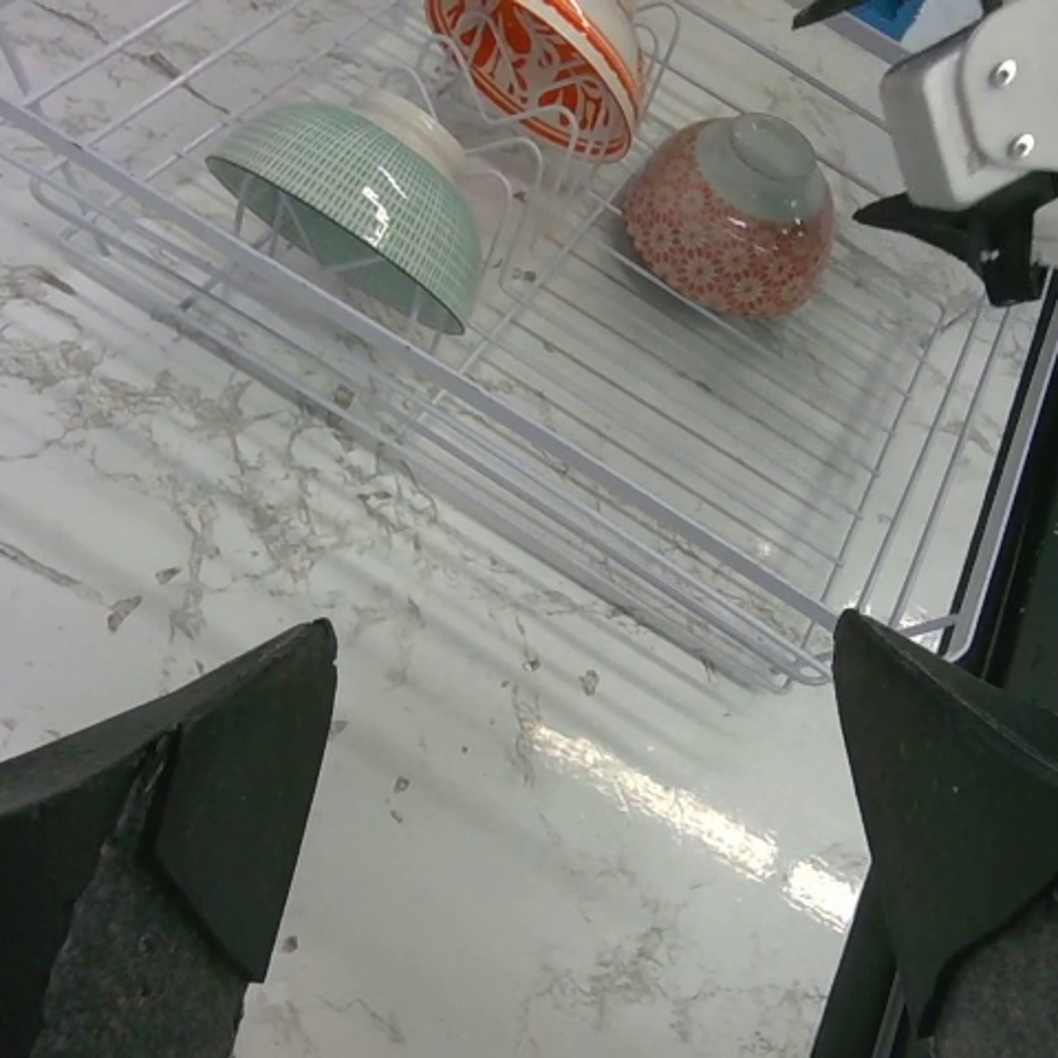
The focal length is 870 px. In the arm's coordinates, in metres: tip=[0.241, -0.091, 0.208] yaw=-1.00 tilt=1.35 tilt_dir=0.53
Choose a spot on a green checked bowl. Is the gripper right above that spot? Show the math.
Green checked bowl: pixel (355, 188)
Spot straight below the gripper: (484, 819)
Gap right in the image ≈ -0.064 m
Gap up in the image ≈ 0.182 m
Image right, in the arm's axes = (cos(yaw), sin(yaw)) = (cos(-1.00), sin(-1.00)) = (0.540, -0.841)
Image up, in the arm's axes = (-sin(yaw), cos(yaw)) = (0.841, 0.540)
Move = gap right × image right + gap up × image up = -0.064 × (0.540, -0.841) + 0.182 × (0.841, 0.540) = (0.119, 0.152) m
New position = tip + move = (0.241, -0.091) + (0.119, 0.152) = (0.360, 0.061) m
Length of the move = √(0.119² + 0.152²) = 0.193 m
Lined up (within 0.02 m)? 0.193 ≥ 0.02, so no
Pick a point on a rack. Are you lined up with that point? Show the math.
Rack: pixel (743, 479)
Spot straight below the gripper: (484, 819)
Gap right in the image ≈ 0.118 m
Gap up in the image ≈ 0.164 m
Image right, in the arm's axes = (cos(yaw), sin(yaw)) = (cos(-1.00), sin(-1.00)) = (0.540, -0.841)
Image up, in the arm's axes = (-sin(yaw), cos(yaw)) = (0.841, 0.540)
Move = gap right × image right + gap up × image up = 0.118 × (0.540, -0.841) + 0.164 × (0.841, 0.540) = (0.202, -0.011) m
New position = tip + move = (0.241, -0.091) + (0.202, -0.011) = (0.443, -0.102) m
Length of the move = √(0.202² + (-0.011)²) = 0.202 m
Lined up (within 0.02 m)? 0.202 ≥ 0.02, so no
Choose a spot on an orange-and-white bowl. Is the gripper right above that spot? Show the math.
Orange-and-white bowl: pixel (538, 54)
Spot straight below the gripper: (484, 819)
Gap right in the image ≈ 0.000 m
Gap up in the image ≈ 0.340 m
Image right, in the arm's axes = (cos(yaw), sin(yaw)) = (cos(-1.00), sin(-1.00)) = (0.540, -0.841)
Image up, in the arm's axes = (-sin(yaw), cos(yaw)) = (0.841, 0.540)
Move = gap right × image right + gap up × image up = 0.000 × (0.540, -0.841) + 0.340 × (0.841, 0.540) = (0.286, 0.184) m
New position = tip + move = (0.241, -0.091) + (0.286, 0.184) = (0.527, 0.093) m
Length of the move = √(0.286² + 0.184²) = 0.340 m
Lined up (within 0.02 m)? 0.340 ≥ 0.02, so no
